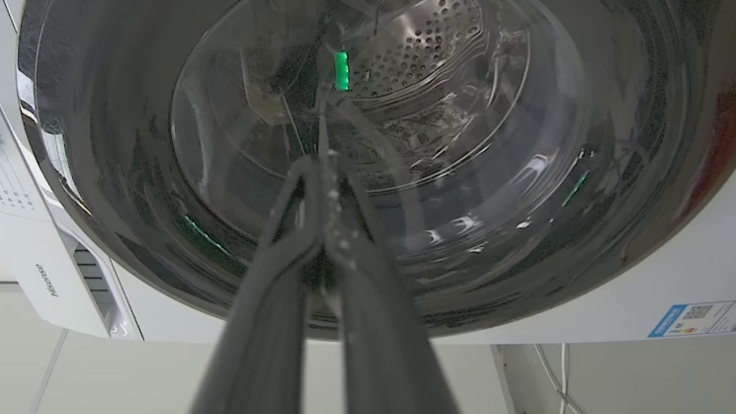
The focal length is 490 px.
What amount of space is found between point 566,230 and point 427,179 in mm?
118

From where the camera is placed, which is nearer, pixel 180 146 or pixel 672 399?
pixel 180 146

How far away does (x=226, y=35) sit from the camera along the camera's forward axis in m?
0.314

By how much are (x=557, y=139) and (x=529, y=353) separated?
104.6cm

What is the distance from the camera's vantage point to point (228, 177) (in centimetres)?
40.4

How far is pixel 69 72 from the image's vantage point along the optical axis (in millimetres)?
273

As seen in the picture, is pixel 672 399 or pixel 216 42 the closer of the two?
pixel 216 42

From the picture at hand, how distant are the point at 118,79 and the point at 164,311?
0.288m

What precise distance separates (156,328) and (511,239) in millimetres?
369

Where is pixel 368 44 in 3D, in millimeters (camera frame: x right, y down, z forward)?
(0, -119, 349)

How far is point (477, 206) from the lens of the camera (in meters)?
0.444

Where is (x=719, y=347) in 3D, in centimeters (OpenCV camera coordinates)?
(45.1, 17.8, 68.9)

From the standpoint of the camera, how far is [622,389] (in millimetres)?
923

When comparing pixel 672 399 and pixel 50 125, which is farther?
pixel 672 399

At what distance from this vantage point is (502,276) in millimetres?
455

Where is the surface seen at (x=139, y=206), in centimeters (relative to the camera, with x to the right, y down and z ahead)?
(-17.7, 0.0, 36.3)

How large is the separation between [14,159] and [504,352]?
1.302 metres

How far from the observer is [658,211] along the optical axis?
38.4 cm

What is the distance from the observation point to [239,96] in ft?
1.178

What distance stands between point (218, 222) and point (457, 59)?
238mm

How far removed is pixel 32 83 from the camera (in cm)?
27.9

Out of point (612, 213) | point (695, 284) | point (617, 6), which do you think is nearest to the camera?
point (617, 6)

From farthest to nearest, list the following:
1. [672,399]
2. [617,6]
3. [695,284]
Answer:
[672,399]
[695,284]
[617,6]
